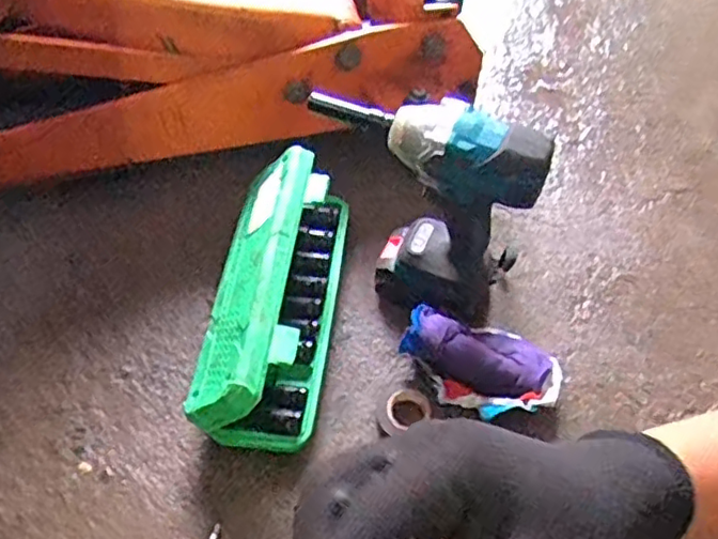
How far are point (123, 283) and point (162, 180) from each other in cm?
14.1

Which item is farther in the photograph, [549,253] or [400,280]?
[549,253]

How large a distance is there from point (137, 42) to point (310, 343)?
1.155 feet

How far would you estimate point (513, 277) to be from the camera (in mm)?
719

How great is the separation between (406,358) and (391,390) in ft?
0.117

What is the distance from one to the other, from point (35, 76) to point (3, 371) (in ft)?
0.987

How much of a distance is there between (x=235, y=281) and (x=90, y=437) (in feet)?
0.624

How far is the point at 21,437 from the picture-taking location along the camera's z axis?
2.055ft

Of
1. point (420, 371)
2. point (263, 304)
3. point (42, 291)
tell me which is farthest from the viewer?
point (42, 291)

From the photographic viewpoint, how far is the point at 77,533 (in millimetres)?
582

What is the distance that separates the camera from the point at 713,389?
651 mm

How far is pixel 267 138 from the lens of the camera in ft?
2.580

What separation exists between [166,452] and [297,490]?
0.125m

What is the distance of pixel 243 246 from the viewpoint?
662mm

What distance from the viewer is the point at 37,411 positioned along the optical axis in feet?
2.106

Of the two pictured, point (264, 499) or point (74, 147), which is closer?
point (264, 499)

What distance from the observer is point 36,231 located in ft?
2.477

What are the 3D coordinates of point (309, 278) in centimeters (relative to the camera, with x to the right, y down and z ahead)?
(-5.0, 0.9, 69.2)

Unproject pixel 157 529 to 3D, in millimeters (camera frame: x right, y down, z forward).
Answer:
(-169, 219, 581)

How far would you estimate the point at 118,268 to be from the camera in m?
0.744

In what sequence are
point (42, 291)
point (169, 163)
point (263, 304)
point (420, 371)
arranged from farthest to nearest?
point (169, 163)
point (42, 291)
point (420, 371)
point (263, 304)

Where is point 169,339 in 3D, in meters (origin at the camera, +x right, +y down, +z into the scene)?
(-0.188, 0.070, 0.686)

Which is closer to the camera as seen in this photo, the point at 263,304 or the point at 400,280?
the point at 263,304
